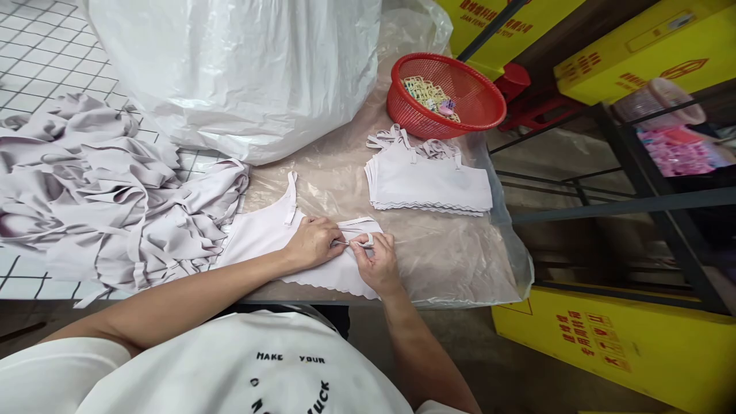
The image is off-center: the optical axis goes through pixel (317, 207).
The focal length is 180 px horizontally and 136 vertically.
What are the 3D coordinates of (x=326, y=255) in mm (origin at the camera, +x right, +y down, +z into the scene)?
(14, 100, 286)

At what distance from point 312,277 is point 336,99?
1.290 ft

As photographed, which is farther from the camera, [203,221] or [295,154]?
[295,154]

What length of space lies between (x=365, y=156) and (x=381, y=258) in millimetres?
305

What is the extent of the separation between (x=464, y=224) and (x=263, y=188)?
47.9 cm

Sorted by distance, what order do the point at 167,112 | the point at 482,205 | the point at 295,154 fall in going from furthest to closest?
the point at 482,205
the point at 295,154
the point at 167,112

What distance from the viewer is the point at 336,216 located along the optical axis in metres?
0.361

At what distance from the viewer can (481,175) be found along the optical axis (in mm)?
448

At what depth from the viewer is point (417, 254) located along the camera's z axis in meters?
0.379

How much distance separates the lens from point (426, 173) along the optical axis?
411 millimetres

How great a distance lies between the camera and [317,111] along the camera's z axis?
286mm

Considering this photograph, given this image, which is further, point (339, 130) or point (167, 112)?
point (339, 130)

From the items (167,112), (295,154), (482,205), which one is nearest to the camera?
(167,112)

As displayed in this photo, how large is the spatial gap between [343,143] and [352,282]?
382 millimetres

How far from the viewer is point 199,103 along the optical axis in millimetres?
226

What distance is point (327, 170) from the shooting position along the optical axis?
15.55 inches

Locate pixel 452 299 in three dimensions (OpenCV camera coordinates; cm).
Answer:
(26.7, 24.3, 36.3)

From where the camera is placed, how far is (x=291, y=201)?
1.148ft

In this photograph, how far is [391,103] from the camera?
1.533ft

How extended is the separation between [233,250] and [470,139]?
0.723 meters

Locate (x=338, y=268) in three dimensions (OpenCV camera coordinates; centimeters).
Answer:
(3.7, 14.6, 32.7)

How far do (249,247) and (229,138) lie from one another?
0.758 ft

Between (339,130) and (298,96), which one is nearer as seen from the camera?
(298,96)
